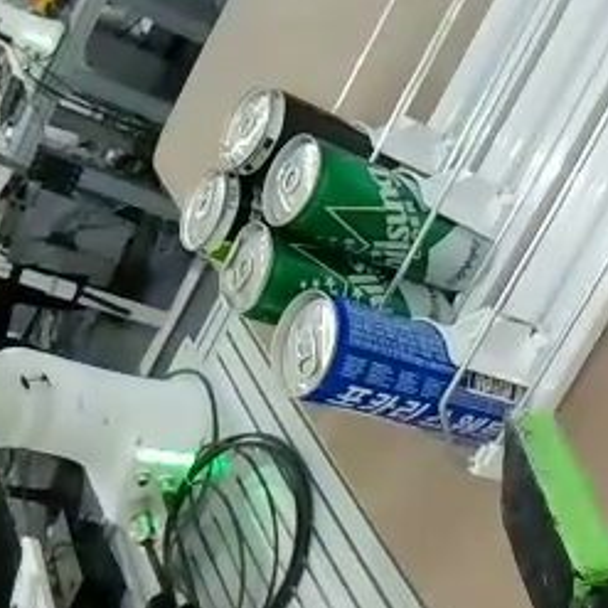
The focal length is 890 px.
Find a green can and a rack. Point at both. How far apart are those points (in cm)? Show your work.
Green can: at (343, 203), depth ≈ 46.0 cm
Rack: at (567, 131), depth ≈ 50.4 cm
Difference in the image plane ≈ 13.8 cm
Depth difference = 50.4 - 46.0 = 4.4 cm
Straight-line distance = sqrt(difference in the image plane^2 + depth difference^2) = sqrt(13.8^2 + 4.4^2) = 14.5 cm
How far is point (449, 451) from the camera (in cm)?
51.0
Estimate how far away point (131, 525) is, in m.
0.979
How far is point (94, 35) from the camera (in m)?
2.818
